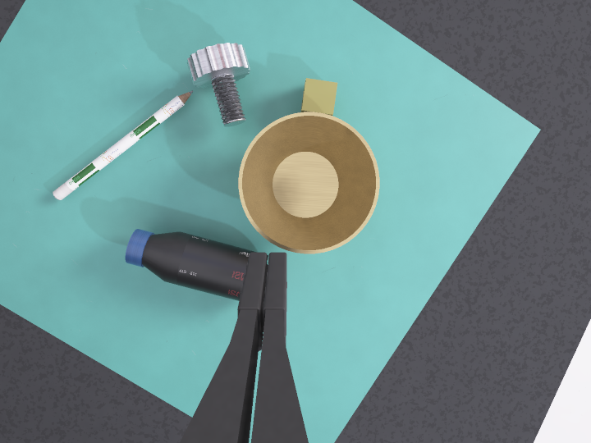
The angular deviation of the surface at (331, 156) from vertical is 31 deg.
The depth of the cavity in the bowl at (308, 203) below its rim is 47 millimeters.
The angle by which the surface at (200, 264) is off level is 10 deg.
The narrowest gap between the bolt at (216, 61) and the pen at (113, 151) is 10 millimeters.
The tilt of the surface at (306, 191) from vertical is 90 deg.
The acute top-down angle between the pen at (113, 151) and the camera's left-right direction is 37 deg.
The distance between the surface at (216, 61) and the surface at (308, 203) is 138 millimeters.
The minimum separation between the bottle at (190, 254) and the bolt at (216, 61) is 94 millimeters.
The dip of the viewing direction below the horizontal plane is 86 deg.
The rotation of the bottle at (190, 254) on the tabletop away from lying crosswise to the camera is 15 deg.
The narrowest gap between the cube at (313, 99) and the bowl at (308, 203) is 14 millimeters.
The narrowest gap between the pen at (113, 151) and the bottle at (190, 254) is 63 millimeters.
